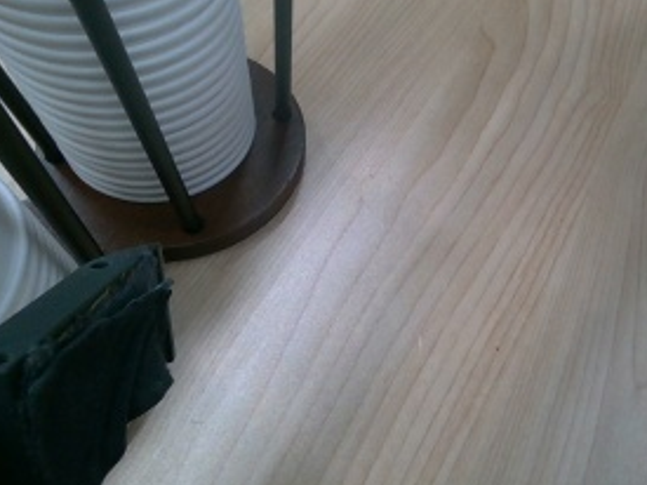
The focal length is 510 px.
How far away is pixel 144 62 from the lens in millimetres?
147

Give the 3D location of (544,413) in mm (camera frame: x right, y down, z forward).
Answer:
(79, 61, 174)

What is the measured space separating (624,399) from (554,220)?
78 millimetres

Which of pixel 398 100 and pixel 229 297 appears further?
pixel 398 100

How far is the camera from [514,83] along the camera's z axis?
254 millimetres

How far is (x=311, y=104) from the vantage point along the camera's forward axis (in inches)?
9.56

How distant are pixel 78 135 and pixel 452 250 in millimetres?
141

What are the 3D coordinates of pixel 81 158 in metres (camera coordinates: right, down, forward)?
(-0.084, -0.029, 0.186)

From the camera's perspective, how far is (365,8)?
0.279 metres

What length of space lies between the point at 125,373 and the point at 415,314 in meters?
0.131

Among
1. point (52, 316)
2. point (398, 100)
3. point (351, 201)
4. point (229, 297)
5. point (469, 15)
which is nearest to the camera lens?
point (52, 316)

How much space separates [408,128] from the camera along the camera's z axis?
9.35 inches

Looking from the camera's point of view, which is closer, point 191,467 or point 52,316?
point 52,316

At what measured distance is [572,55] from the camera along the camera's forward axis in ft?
0.872

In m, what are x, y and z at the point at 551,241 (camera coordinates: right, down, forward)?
(0.097, -0.001, 0.209)

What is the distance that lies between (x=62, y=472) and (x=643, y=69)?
309 millimetres

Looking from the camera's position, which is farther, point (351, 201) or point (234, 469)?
point (351, 201)

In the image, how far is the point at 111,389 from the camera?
0.247 feet

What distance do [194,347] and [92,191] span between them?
72 millimetres

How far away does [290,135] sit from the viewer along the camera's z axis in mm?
220

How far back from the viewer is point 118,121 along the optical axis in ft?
0.533

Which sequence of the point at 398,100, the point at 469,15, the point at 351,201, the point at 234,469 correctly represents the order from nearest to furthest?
the point at 234,469 < the point at 351,201 < the point at 398,100 < the point at 469,15

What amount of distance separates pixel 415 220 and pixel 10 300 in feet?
0.469
